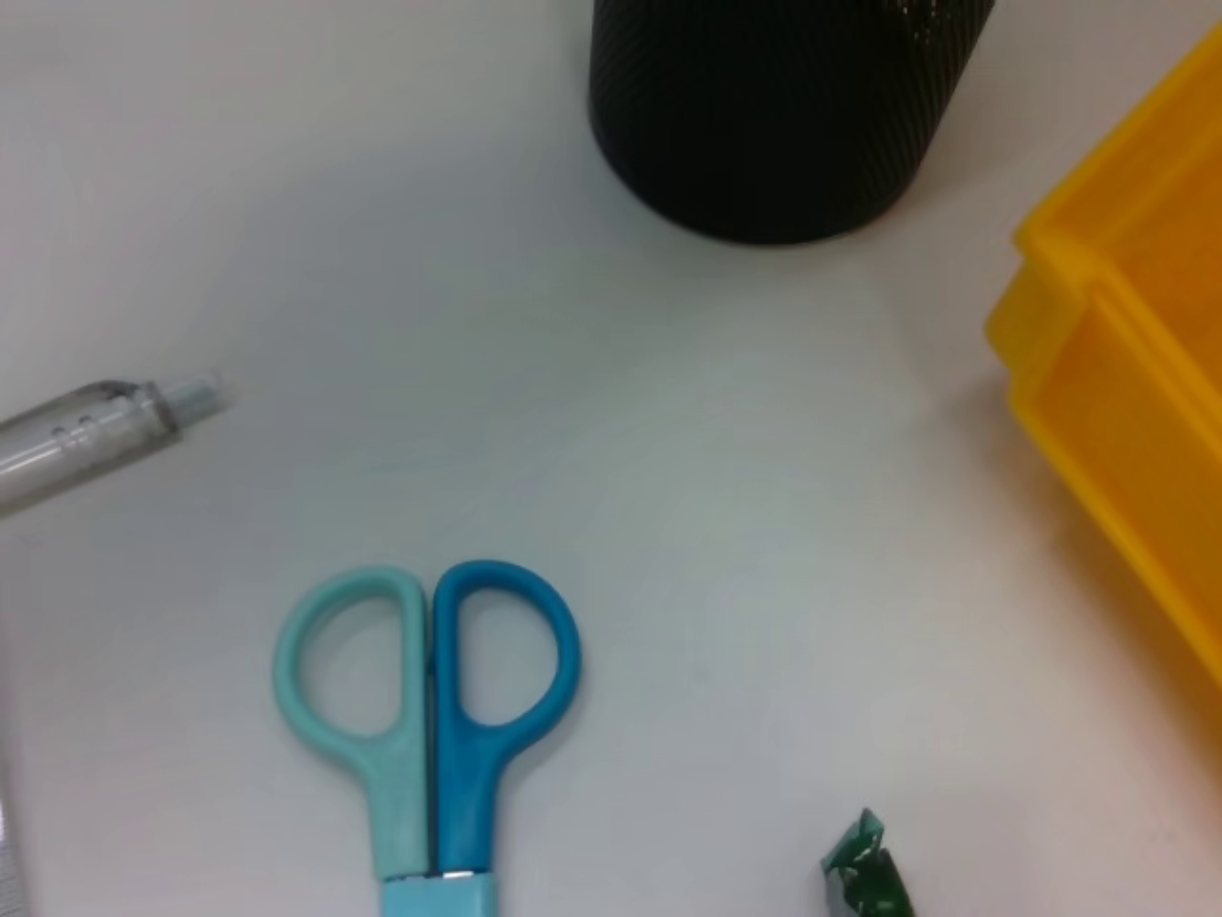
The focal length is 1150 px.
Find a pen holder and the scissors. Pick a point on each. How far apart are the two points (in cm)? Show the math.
Pen holder: pixel (785, 94), depth: about 21.9 cm
Scissors: pixel (428, 728), depth: about 20.4 cm
Offset in the image plane: about 13.3 cm
Depth offset = 21.9 - 20.4 = 1.5 cm
Distance = sqrt(offset in the image plane^2 + depth offset^2) = sqrt(13.3^2 + 1.5^2) = 13.4 cm
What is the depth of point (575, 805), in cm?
20.2
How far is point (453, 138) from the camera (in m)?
0.26
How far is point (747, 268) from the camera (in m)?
0.25
